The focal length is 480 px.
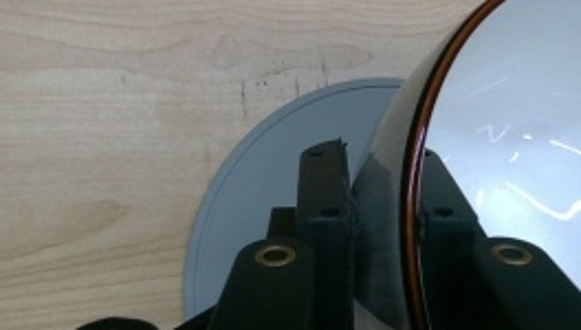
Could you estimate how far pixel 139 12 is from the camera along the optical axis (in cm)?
18.9

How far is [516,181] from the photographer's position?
16.2cm

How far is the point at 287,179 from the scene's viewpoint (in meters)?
0.180

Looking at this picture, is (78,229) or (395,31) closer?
(78,229)

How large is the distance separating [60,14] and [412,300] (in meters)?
0.166

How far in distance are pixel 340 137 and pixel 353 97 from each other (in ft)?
0.058

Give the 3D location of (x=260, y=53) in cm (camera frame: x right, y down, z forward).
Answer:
(-1.1, -4.3, 19.2)

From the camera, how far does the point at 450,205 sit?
83 mm

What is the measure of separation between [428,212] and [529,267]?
0.062ft

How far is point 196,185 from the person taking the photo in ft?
0.579

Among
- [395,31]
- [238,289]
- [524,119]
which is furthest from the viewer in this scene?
[395,31]

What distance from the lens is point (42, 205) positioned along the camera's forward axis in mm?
168

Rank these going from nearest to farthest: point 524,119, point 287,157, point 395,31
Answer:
1. point 524,119
2. point 287,157
3. point 395,31

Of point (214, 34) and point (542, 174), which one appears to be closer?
point (542, 174)

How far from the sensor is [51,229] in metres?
0.166

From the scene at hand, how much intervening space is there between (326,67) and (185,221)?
8.1 cm

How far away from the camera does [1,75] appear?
0.176 meters

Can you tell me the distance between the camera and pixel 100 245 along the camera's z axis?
167mm

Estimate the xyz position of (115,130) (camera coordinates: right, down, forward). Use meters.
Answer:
(-0.061, -0.012, 0.177)

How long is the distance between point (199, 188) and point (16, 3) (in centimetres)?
9.1

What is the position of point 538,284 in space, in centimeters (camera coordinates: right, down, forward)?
(3.7, 1.8, 6.6)

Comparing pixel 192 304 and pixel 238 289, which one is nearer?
pixel 238 289

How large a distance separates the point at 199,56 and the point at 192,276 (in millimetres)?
82
